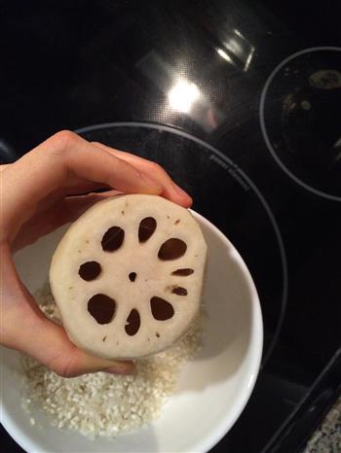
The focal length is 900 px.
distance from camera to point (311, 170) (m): 0.650
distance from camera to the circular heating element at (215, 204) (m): 0.644
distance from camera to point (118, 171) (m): 0.521
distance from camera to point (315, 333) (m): 0.629
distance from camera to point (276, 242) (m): 0.637
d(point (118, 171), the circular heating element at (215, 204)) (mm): 139
